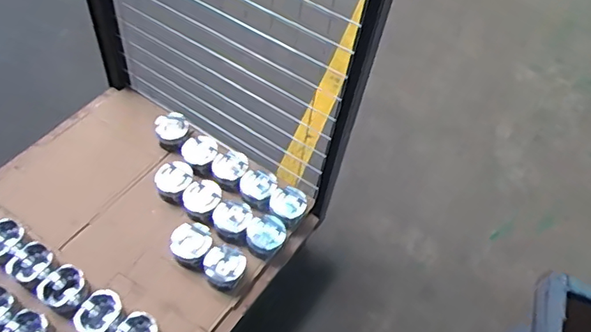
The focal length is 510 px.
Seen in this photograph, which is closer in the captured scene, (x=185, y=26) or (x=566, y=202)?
(x=185, y=26)

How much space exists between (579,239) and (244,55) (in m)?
1.095

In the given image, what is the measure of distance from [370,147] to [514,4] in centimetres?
104.5

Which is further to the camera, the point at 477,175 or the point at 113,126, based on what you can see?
the point at 477,175

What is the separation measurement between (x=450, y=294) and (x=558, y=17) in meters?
1.406

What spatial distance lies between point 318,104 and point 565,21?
3.947ft

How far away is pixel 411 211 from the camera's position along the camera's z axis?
4.934 ft

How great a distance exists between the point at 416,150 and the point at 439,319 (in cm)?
53.1

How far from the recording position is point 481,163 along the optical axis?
158.6 cm

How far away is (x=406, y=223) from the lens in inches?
56.74

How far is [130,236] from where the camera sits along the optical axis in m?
1.125

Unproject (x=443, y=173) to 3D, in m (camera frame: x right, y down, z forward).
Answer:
(0.457, 0.023, 1.564)

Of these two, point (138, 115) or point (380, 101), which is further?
point (380, 101)

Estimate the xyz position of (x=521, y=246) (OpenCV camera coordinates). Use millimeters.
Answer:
(646, 229, 1443)

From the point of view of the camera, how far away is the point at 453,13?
6.642 feet

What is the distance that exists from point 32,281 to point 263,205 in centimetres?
50.2

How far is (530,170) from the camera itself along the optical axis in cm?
157.6

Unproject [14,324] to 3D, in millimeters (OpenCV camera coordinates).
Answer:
(-528, 298, 949)

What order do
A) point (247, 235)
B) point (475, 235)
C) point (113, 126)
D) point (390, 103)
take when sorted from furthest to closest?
point (390, 103)
point (475, 235)
point (113, 126)
point (247, 235)

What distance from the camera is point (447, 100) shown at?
1.709 m

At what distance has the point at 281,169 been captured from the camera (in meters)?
1.520

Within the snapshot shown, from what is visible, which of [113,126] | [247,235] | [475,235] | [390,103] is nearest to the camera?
[247,235]

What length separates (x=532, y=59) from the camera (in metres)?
1.915
